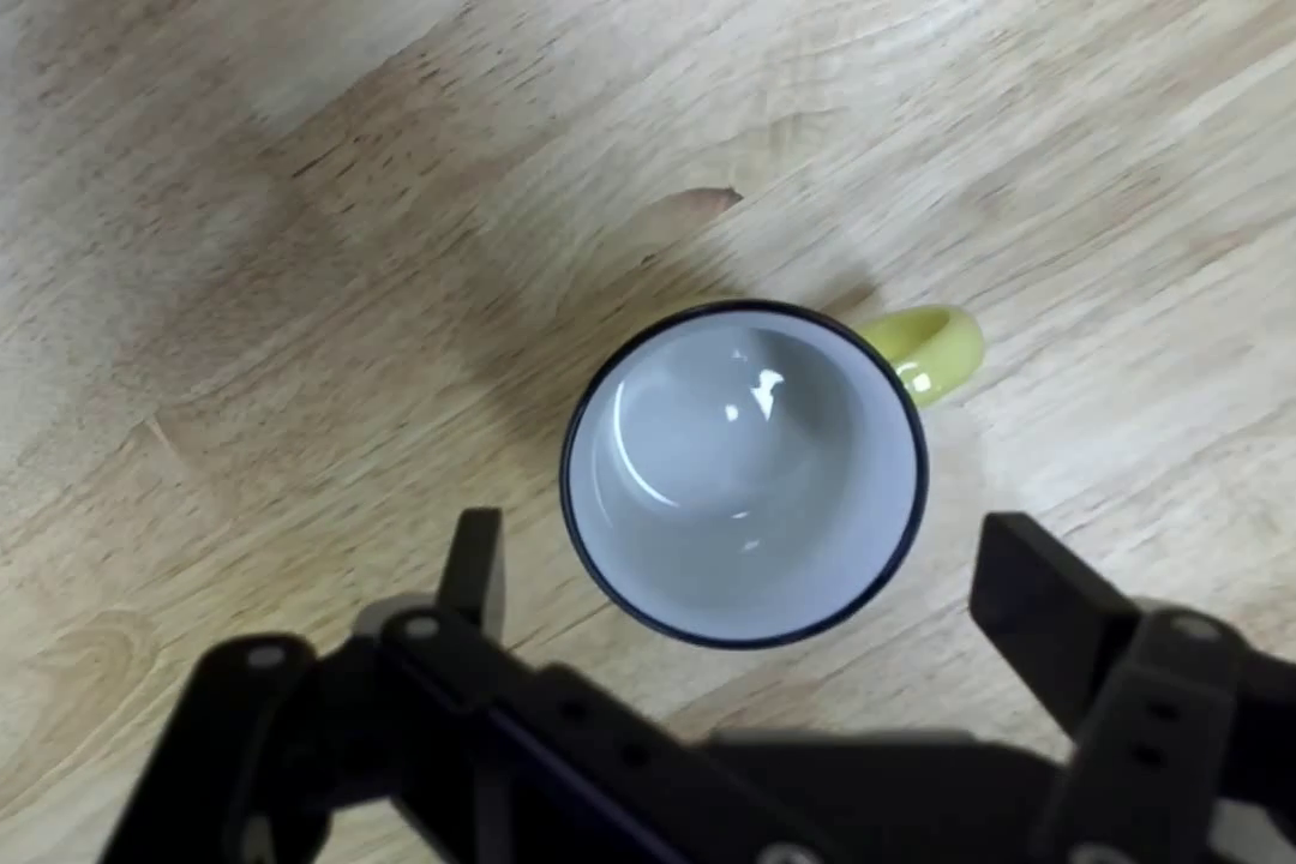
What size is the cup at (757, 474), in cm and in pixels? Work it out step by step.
Physical size ≈ 9.5 cm
Endpoints: (560, 467), (926, 480)
Size in pixels = √((926 − 560)² + (480 − 467)²) = 366 px
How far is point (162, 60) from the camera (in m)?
0.297
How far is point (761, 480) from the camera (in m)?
0.305
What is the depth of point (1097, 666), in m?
0.126
